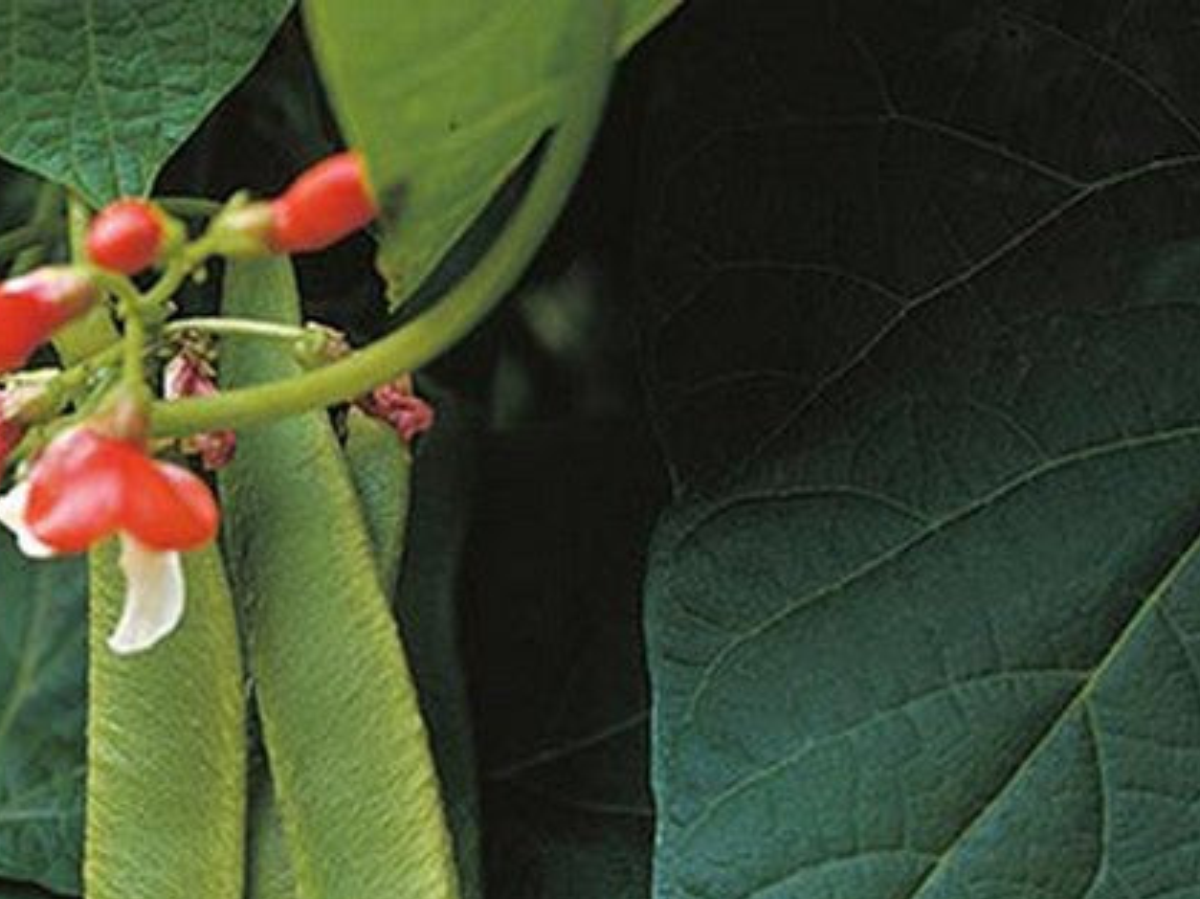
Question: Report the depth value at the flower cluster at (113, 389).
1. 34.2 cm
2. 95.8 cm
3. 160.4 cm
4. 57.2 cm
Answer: 4

